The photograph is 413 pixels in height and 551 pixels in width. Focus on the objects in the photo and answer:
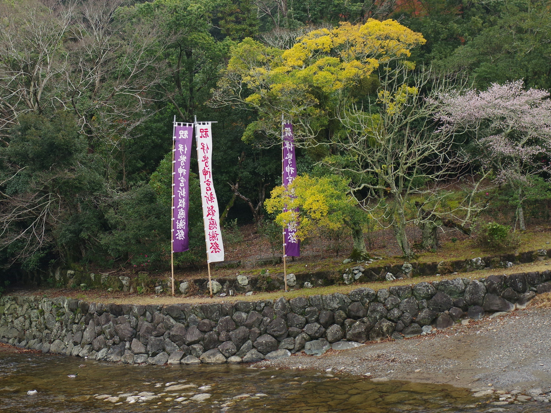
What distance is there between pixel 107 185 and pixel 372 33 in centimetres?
1178

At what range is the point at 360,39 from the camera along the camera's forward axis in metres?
18.3

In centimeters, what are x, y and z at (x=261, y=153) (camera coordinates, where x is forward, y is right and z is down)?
(2862, -75, -297)

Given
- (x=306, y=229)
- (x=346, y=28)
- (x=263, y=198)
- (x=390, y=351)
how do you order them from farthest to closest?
(x=263, y=198)
(x=346, y=28)
(x=306, y=229)
(x=390, y=351)

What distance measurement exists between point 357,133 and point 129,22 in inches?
587

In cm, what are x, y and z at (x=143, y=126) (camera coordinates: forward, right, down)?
(2730, -696, -424)

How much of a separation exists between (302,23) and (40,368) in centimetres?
2214

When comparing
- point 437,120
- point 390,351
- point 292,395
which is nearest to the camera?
point 292,395

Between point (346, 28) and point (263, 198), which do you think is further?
point (263, 198)

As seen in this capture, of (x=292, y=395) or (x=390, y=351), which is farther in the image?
(x=390, y=351)

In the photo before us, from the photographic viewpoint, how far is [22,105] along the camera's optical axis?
867 inches

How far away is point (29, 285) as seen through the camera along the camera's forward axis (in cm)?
2383

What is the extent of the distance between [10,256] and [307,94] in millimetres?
14665

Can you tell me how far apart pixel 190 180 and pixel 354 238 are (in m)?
6.59

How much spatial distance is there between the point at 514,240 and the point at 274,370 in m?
8.72

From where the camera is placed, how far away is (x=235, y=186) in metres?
27.6

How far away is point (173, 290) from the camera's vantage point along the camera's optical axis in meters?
17.4

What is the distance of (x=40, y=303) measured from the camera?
19608mm

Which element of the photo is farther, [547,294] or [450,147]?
[450,147]

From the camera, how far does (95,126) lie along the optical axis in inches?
912

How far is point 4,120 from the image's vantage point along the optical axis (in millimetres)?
21068

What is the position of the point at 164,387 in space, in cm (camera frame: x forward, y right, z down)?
(1257, -269, 442)

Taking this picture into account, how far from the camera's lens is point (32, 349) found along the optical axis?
18.9 m
